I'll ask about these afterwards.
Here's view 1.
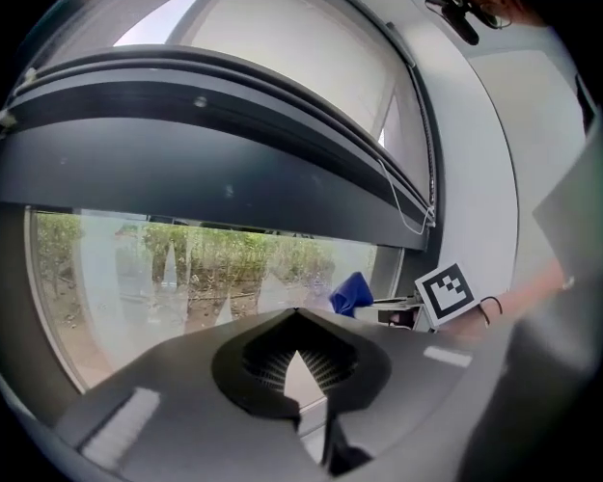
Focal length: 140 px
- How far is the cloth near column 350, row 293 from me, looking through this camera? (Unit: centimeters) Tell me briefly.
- 24.0 centimeters.
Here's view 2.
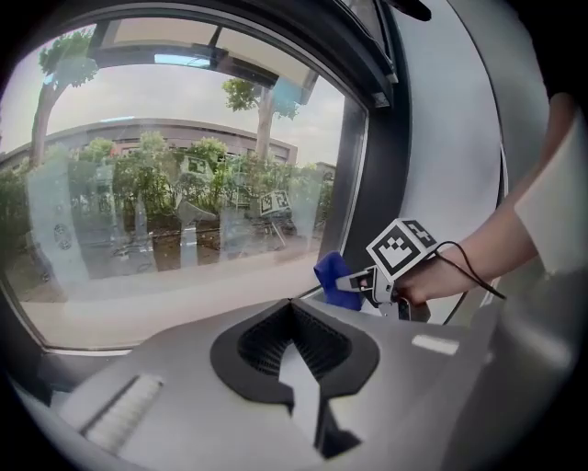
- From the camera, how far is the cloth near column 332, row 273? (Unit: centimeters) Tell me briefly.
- Roughly 28.9 centimeters from the viewpoint.
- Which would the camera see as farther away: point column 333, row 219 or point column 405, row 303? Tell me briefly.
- Farther: point column 333, row 219
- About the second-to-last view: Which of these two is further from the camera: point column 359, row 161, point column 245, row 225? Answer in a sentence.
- Point column 359, row 161 is the more distant one.
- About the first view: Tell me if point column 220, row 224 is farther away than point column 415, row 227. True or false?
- False
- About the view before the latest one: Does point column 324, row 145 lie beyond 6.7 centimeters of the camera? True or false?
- True
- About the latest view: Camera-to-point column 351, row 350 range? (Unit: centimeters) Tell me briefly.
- Roughly 4.6 centimeters from the viewpoint.
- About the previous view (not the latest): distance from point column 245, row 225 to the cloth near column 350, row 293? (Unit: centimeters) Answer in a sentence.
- That's roughly 21.5 centimeters.
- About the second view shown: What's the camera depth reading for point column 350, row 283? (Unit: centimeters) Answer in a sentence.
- The depth is 24.1 centimeters.
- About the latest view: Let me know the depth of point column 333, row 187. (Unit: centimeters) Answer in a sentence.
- It's 37.4 centimeters away.
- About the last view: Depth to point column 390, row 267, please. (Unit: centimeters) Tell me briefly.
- Approximately 16.6 centimeters.
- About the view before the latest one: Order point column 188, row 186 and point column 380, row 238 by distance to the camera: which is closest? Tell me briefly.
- Going with point column 188, row 186.
